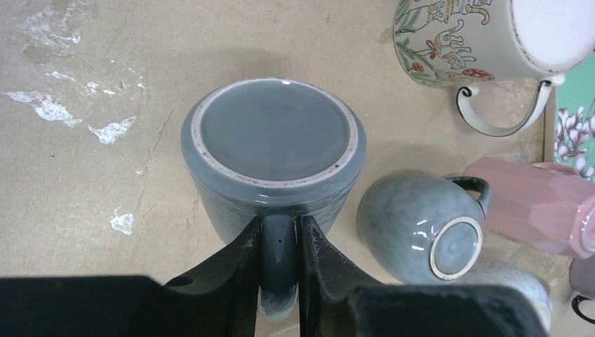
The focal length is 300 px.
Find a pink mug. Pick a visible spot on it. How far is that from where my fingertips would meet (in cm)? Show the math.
Where the fingertips would meet: pixel (286, 222), depth ≈ 14.8 cm
Pink mug: pixel (542, 207), depth ≈ 26.1 cm
Ahead = object depth - fingertip depth = 26.1 - 14.8 = 11.3 cm
Right of the fingertips ≈ 21.7 cm
Down from the fingertips ≈ 0.6 cm
Total distance = sqrt(ahead^2 + right^2 + down^2) = sqrt(11.3^2 + 21.7^2 + 0.6^2) = 24.5 cm
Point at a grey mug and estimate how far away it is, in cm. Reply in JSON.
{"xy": [273, 135], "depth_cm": 16.4}
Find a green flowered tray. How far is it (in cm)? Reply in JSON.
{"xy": [569, 147], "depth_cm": 38.4}
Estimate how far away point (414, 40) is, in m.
0.253
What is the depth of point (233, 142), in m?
0.156
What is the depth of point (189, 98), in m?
0.228
